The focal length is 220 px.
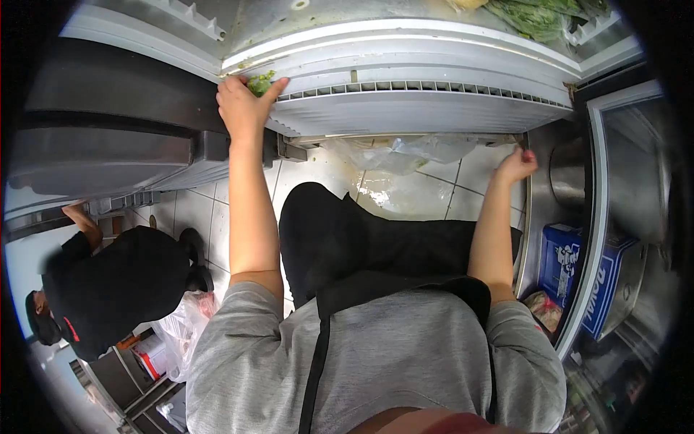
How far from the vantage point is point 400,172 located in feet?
2.24

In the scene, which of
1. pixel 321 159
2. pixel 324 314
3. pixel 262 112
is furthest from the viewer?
pixel 321 159

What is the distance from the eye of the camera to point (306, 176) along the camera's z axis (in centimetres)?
75.5

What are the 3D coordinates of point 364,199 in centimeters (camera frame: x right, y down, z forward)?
(5.8, -6.7, 72.8)

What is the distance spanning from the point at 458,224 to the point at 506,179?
0.20m

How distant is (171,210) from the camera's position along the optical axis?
0.92 meters

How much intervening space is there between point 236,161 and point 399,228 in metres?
0.38

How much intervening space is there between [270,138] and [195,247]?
0.59 metres

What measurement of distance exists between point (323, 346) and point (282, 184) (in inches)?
27.15

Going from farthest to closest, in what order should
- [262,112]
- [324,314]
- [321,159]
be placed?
[321,159] → [262,112] → [324,314]

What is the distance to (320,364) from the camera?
145 mm

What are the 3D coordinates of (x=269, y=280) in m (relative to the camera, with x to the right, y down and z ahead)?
(-0.107, 0.084, 0.288)

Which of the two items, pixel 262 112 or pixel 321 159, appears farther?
pixel 321 159

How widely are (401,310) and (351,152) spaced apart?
0.47 metres

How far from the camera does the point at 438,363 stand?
156 mm

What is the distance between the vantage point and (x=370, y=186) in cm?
72.1

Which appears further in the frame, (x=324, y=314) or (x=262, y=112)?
(x=262, y=112)

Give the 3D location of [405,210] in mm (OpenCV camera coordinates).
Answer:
(192, -31, 707)

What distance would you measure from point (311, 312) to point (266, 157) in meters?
0.43

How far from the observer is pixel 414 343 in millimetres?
183

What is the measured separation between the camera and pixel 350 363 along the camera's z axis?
0.15 m

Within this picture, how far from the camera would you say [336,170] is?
2.404 feet
